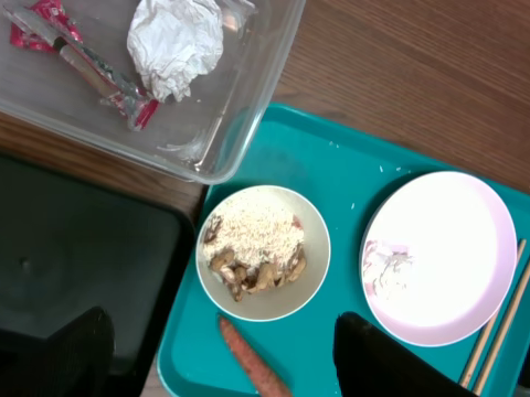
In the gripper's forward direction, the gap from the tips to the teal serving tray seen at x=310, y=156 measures 268 millimeters.
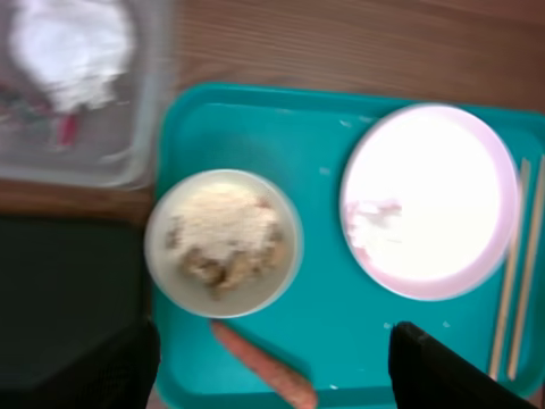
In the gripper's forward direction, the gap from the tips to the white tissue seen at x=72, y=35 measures 229 millimeters.
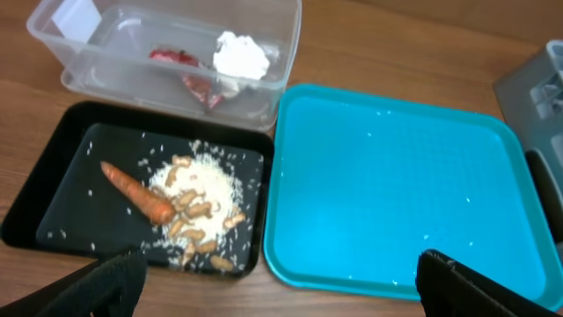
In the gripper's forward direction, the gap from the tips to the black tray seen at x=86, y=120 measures 293 millimeters.
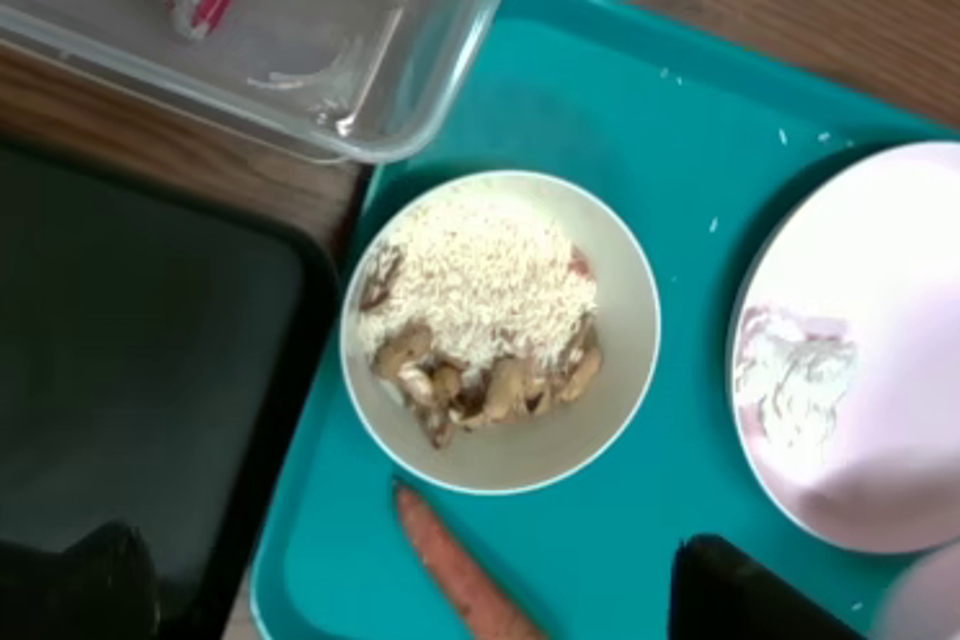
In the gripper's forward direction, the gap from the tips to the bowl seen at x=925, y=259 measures 275 millimeters.
